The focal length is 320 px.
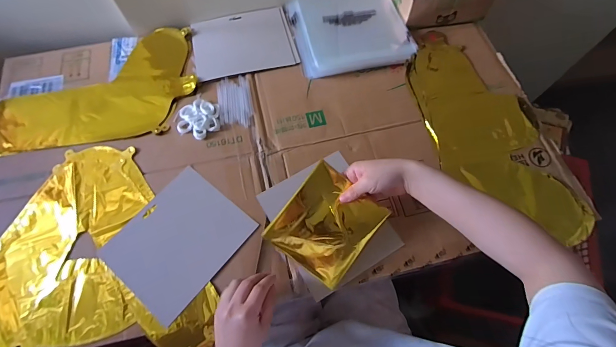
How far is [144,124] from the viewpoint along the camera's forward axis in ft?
1.90

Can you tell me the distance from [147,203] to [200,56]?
1.024 ft

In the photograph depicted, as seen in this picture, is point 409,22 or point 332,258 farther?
point 409,22

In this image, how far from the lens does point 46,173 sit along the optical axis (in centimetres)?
55.0

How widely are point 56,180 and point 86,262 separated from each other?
0.16 meters

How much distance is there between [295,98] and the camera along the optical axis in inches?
23.88

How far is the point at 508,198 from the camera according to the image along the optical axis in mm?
550

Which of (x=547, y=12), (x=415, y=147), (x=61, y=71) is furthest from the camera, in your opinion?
(x=547, y=12)

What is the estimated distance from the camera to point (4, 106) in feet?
1.99

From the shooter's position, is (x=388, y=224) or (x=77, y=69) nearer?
(x=388, y=224)

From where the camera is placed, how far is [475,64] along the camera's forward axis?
0.65m

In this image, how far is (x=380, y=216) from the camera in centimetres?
48.1

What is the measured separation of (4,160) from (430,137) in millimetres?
762

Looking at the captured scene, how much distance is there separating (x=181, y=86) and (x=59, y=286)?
38.5 centimetres

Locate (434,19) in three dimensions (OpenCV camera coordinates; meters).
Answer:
(0.266, -0.324, 0.664)

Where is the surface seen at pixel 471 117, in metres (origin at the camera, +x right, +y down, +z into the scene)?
(0.307, -0.105, 0.592)

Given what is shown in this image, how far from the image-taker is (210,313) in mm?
465

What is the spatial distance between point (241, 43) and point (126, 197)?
14.74 inches

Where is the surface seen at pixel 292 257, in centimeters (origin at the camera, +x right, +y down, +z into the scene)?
(-2.3, 12.3, 46.6)

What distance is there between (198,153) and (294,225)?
0.22m

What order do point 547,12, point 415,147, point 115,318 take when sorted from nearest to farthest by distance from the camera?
point 115,318 → point 415,147 → point 547,12

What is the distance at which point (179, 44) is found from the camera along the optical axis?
2.135ft

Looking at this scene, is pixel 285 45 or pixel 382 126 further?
pixel 285 45
